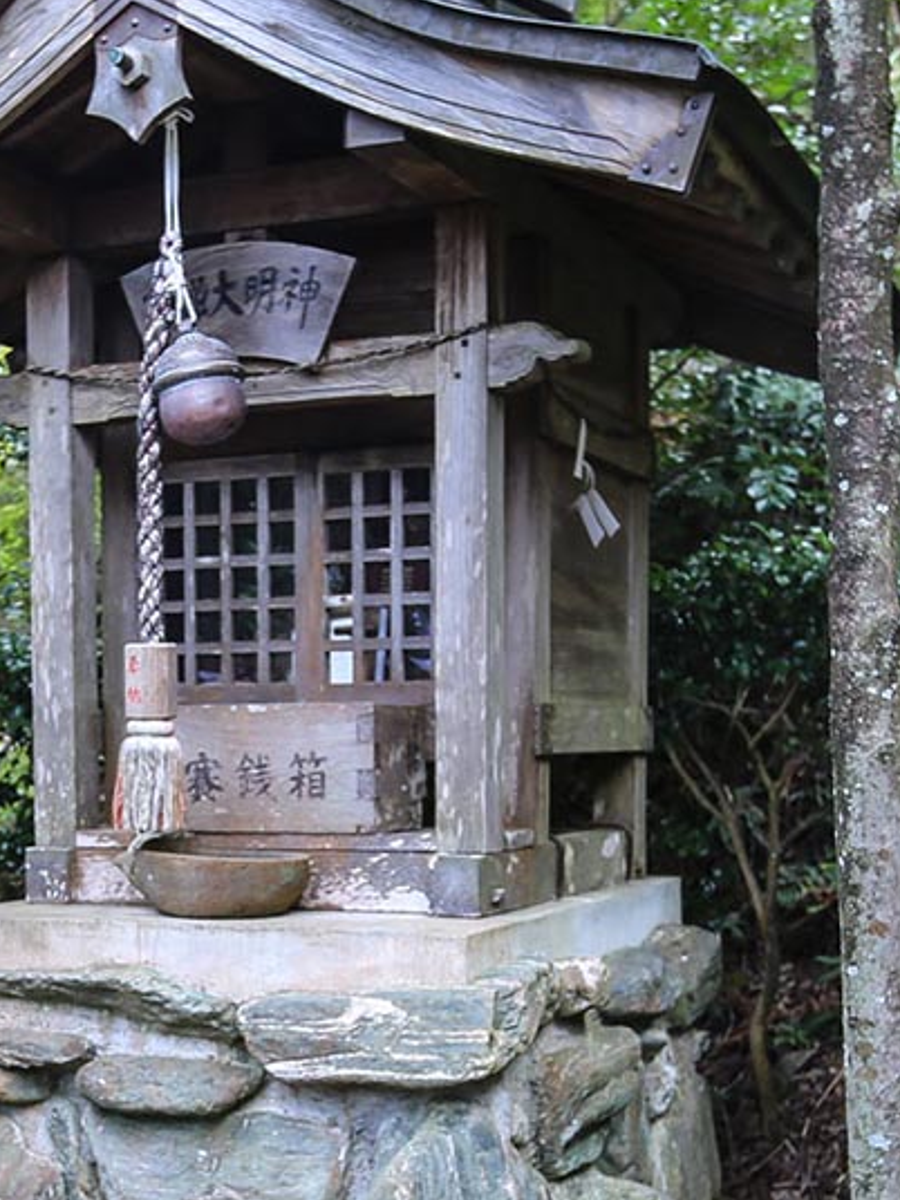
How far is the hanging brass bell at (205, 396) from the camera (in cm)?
489.1
